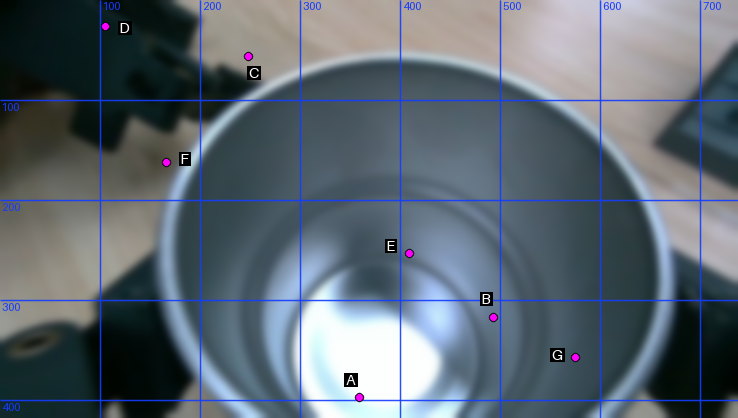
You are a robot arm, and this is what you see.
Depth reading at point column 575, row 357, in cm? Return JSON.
{"result_cm": 6.7}
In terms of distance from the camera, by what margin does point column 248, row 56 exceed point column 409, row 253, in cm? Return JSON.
{"result_cm": 11.8}
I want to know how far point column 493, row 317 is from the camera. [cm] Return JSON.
{"result_cm": 9.9}
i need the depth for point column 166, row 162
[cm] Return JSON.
{"result_cm": 17.9}
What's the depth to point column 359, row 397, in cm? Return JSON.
{"result_cm": 10.4}
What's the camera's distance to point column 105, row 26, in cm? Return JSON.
{"result_cm": 11.7}
